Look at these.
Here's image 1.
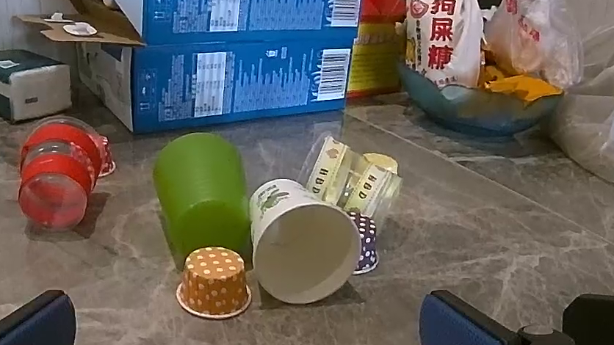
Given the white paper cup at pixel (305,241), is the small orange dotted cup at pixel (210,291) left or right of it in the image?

Left.

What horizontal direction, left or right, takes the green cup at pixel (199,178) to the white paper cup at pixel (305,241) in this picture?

Right.

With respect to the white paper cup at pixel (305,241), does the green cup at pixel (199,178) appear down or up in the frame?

Up.

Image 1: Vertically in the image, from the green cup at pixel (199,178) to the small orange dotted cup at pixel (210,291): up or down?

Down.

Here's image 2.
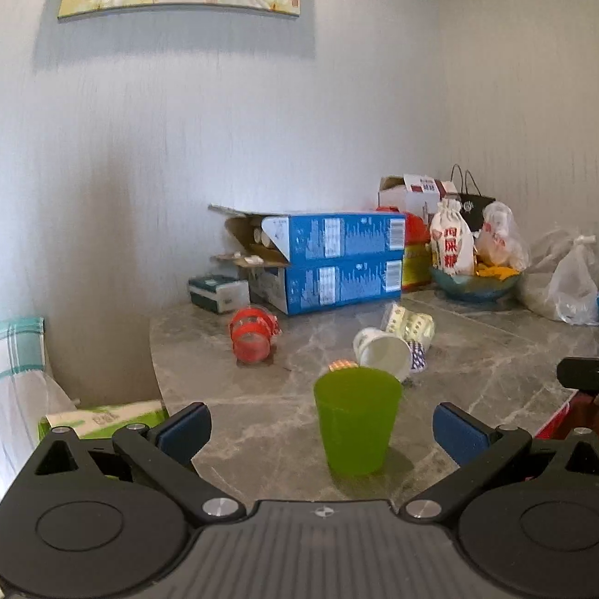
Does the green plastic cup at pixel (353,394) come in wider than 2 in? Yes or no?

Yes.

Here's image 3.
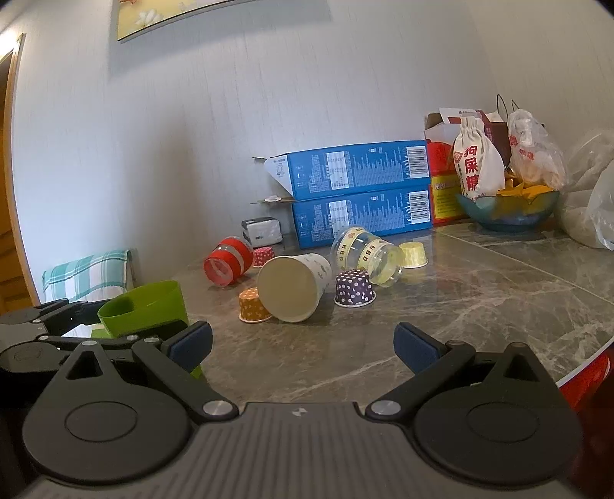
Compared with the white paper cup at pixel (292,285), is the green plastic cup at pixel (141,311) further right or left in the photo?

Left.

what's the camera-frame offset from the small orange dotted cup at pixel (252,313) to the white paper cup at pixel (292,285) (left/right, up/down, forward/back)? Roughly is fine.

2 in right, 1 in up, 1 in back.

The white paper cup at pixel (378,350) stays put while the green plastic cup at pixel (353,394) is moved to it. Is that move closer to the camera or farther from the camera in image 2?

Farther.

